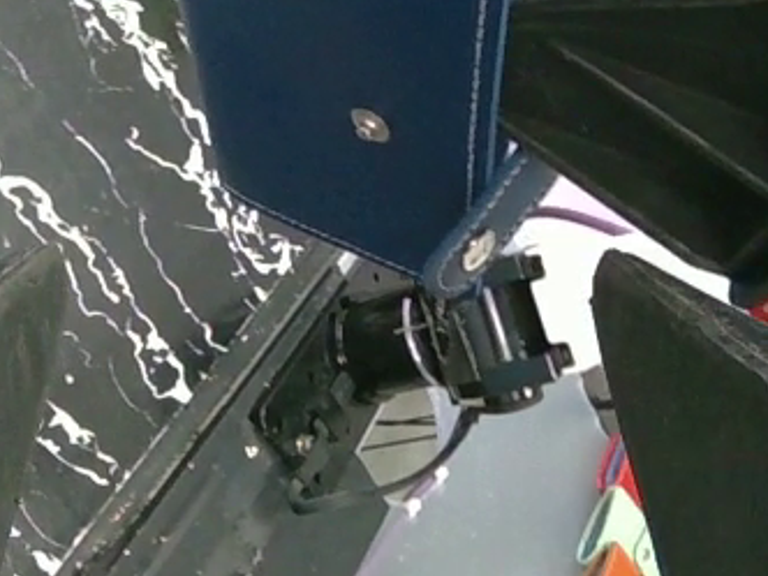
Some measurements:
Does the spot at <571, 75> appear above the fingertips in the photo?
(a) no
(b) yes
(b) yes
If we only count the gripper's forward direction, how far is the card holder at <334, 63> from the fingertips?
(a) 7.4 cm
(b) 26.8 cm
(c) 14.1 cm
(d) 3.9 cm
(d) 3.9 cm
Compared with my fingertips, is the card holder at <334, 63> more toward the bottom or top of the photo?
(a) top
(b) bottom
(a) top
